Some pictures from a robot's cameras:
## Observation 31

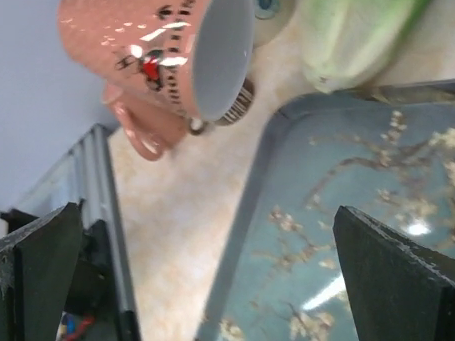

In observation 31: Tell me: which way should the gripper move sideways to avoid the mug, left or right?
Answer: Right
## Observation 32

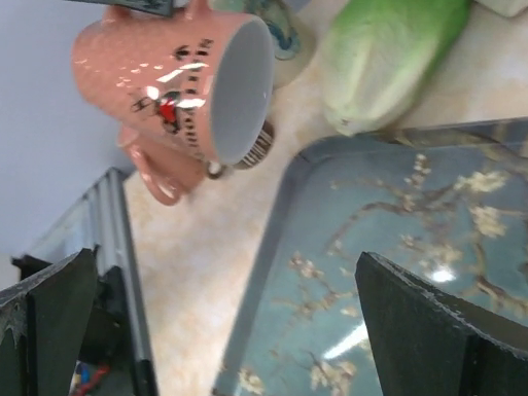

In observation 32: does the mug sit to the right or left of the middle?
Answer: Left
